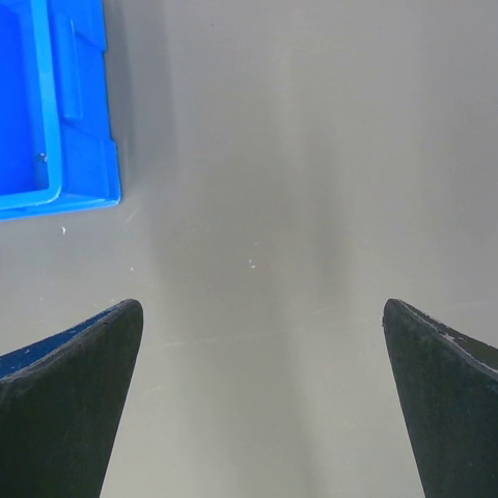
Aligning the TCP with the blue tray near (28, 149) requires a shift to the left.
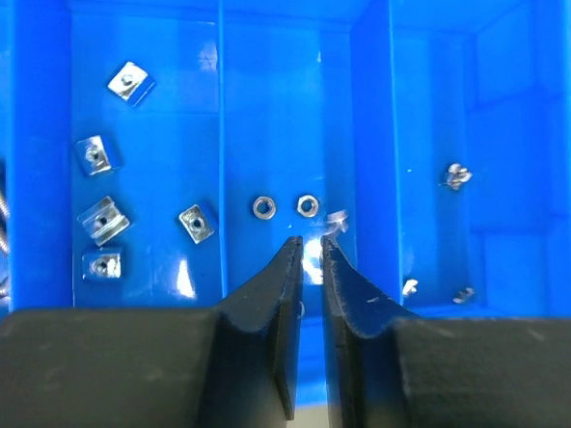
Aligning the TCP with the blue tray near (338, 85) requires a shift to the right.
